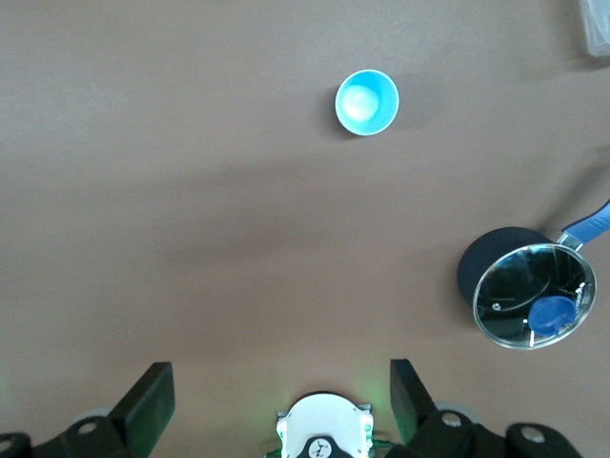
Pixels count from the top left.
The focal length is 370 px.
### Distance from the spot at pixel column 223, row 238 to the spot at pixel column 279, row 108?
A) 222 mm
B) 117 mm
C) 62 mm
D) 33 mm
A)

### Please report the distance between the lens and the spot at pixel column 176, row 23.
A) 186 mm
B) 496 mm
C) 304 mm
B)

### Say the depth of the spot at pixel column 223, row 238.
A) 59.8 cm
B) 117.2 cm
A)

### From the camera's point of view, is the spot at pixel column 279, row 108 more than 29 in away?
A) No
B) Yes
A)

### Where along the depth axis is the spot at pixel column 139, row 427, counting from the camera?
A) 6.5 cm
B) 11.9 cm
B)

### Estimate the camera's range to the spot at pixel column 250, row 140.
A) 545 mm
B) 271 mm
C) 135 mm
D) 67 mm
A)

